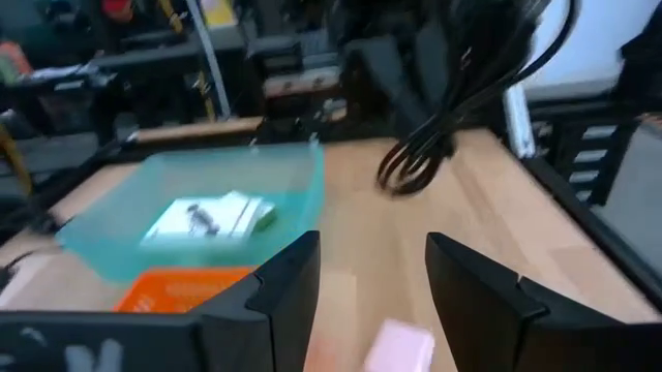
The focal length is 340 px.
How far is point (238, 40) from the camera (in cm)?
86.3
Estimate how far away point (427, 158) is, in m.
0.193
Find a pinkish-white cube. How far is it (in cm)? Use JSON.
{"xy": [398, 346], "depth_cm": 23.4}
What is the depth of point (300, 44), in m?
0.207
